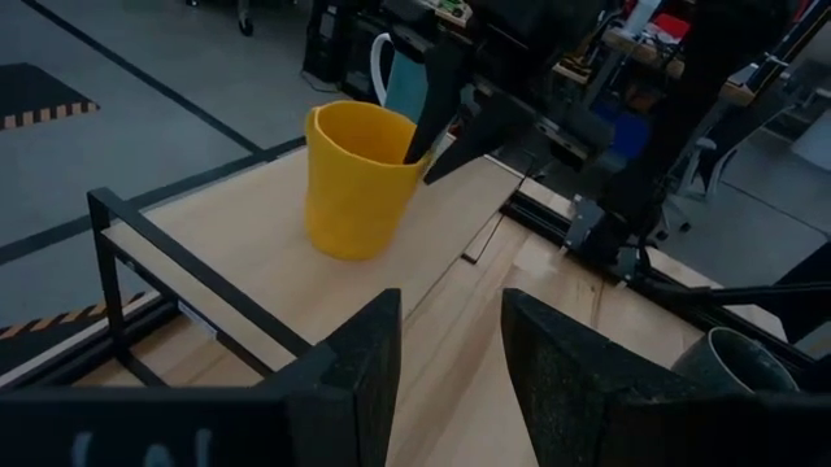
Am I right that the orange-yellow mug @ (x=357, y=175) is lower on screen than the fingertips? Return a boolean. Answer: false
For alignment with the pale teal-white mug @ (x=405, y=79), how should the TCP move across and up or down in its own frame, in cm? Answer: 2.5 centimetres to the left and 6.2 centimetres up
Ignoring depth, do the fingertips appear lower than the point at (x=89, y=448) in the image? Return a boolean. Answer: false
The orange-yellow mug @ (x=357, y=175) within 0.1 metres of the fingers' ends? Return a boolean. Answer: false
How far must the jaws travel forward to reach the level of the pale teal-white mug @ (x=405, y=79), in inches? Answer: 15.3 inches
